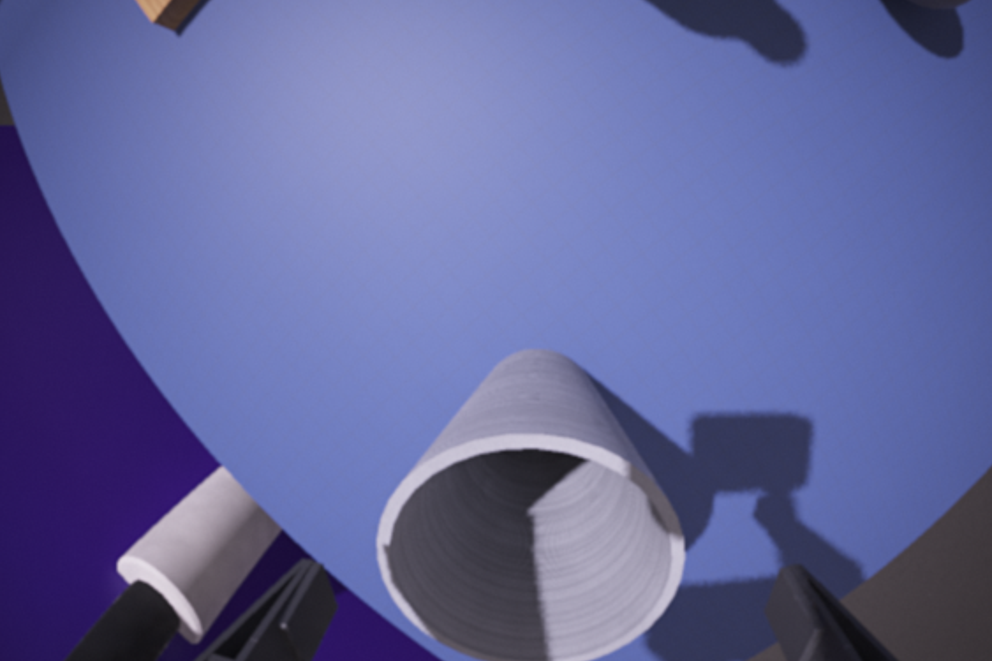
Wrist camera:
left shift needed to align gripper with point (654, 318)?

no

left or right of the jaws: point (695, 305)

right

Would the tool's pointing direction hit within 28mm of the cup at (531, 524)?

no

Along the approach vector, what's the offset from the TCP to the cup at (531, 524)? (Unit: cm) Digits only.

8.0

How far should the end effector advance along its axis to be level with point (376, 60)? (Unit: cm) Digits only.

13.5

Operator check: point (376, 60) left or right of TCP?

left

